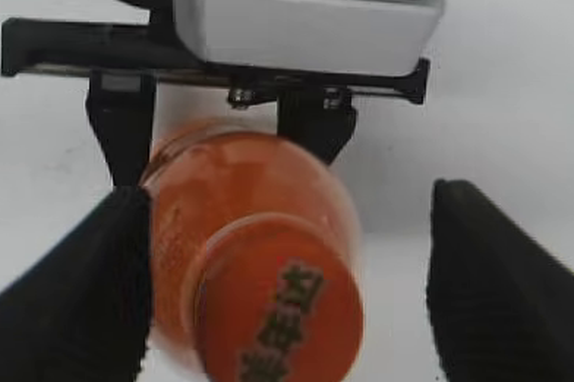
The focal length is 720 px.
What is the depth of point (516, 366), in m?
0.082
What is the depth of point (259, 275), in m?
0.151
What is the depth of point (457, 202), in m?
0.108
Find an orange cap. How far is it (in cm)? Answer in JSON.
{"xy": [278, 302], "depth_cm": 15.1}
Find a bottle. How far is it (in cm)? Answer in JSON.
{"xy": [289, 331], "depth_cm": 15.1}
